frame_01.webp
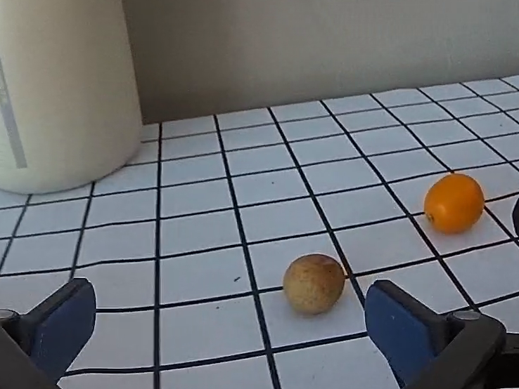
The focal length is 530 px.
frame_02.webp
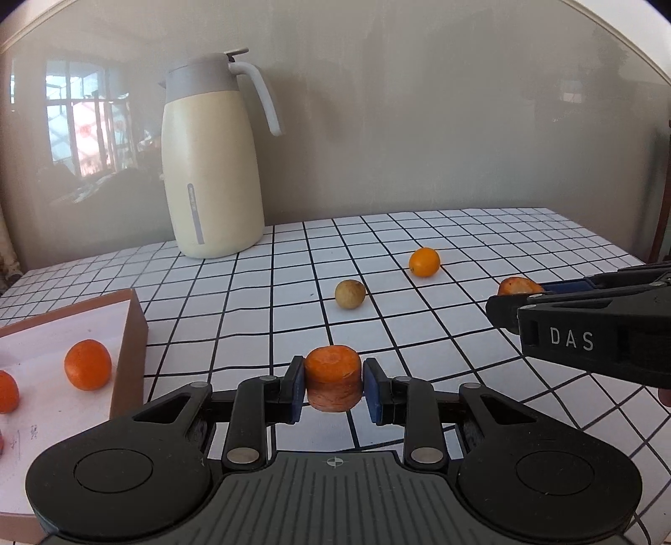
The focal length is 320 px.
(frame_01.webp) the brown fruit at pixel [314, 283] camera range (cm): 21.6
